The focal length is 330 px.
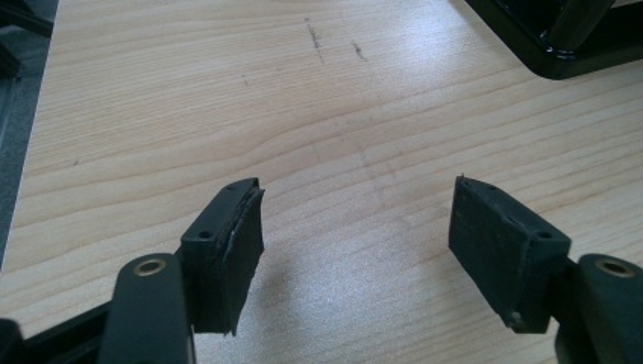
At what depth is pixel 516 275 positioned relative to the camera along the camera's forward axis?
6.8 centimetres

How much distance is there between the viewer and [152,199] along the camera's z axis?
0.438 ft

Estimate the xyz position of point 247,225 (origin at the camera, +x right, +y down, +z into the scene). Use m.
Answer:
(-0.018, 0.011, 0.084)

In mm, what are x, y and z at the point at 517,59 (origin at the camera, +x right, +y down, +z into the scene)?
(103, -63, 170)

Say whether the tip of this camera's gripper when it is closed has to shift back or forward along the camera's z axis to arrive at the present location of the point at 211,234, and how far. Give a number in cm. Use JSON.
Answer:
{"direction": "back", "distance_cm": 4.3}

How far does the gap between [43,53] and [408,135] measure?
4.708ft

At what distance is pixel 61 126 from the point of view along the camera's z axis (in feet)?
0.510

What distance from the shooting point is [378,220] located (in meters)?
0.126

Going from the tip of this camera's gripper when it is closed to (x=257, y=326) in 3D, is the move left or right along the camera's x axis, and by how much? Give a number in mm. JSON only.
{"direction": "left", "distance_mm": 31}

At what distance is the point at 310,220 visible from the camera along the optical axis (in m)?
0.127

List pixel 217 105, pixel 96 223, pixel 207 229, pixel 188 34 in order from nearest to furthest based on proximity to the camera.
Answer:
pixel 207 229
pixel 96 223
pixel 217 105
pixel 188 34

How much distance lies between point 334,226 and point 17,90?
1343 mm

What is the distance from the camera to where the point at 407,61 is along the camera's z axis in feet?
0.564

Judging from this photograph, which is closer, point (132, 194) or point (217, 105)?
point (132, 194)

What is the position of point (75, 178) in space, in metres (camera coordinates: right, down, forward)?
(-0.105, -0.001, 0.140)

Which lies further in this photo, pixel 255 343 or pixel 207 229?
pixel 255 343

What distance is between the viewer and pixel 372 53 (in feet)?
0.577

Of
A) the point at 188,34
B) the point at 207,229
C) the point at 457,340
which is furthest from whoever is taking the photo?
the point at 188,34

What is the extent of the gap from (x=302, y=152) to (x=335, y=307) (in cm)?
6.6

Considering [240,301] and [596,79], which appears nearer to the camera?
[240,301]

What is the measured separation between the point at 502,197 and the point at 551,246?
0.019 metres

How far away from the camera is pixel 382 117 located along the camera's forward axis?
0.500 ft

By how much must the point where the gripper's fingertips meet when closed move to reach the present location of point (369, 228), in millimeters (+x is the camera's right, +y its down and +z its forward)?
(8, 11, 12)

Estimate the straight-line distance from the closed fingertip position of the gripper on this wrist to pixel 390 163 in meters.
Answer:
0.036

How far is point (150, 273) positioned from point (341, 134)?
10.3cm

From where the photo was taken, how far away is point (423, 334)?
10.4 centimetres

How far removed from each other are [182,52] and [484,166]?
165 mm
